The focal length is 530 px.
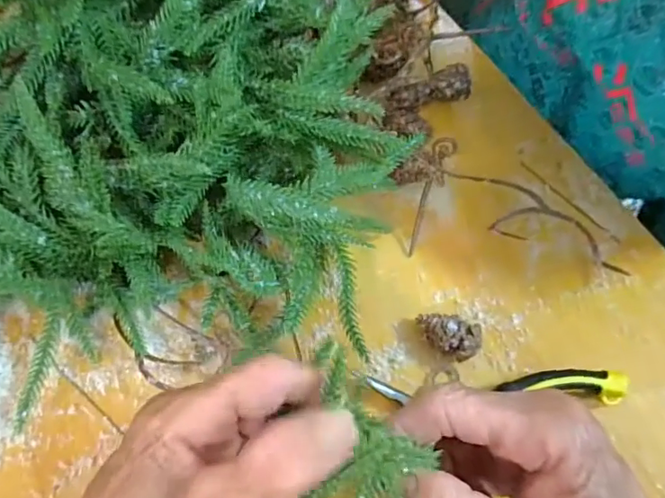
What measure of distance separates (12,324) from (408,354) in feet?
0.772

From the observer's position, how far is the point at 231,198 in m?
0.281

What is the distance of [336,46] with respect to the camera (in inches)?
10.85

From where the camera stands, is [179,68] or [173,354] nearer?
[179,68]

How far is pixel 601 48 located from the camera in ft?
0.831

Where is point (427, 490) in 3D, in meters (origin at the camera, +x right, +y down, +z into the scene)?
(0.034, 0.086, 0.189)

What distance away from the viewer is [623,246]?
324 mm

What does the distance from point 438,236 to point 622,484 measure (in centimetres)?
17.5

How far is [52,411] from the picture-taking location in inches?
11.34

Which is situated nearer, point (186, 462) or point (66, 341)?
point (186, 462)

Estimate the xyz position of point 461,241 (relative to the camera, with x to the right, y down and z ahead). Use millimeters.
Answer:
(79, -5, 330)

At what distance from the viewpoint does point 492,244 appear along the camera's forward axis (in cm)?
32.8

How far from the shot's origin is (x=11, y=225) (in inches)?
9.97

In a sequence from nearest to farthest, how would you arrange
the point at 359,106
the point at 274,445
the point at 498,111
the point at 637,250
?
the point at 274,445
the point at 359,106
the point at 637,250
the point at 498,111

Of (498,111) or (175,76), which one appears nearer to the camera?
(175,76)

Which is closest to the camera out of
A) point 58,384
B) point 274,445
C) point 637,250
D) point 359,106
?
point 274,445

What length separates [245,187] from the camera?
0.289 metres

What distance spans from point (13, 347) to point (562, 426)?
0.952ft

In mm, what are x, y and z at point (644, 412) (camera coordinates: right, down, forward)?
(166, 87, 287)

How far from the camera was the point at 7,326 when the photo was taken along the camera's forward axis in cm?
30.9

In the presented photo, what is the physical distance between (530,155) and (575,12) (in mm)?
109

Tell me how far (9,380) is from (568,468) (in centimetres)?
28.6

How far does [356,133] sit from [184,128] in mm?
91
